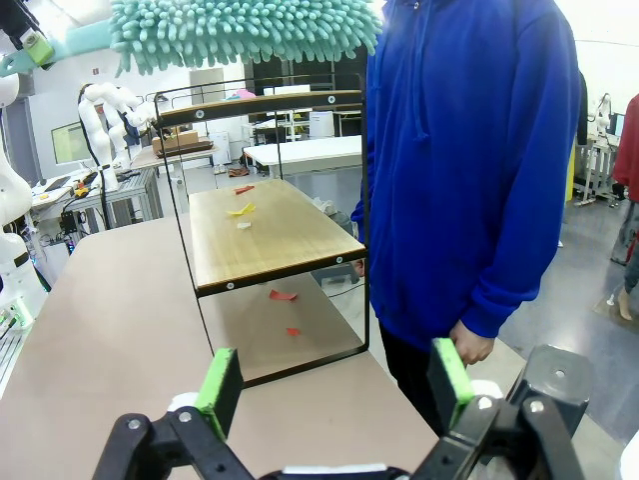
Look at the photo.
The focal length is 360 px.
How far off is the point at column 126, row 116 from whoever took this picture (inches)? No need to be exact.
86in.
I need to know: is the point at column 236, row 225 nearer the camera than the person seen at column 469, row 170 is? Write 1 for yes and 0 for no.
0
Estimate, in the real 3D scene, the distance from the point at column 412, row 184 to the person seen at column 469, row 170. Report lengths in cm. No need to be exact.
9cm.
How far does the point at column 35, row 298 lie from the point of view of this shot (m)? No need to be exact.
0.78m.
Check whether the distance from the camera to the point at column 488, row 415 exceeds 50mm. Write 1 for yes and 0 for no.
1
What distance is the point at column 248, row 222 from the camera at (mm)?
534mm.
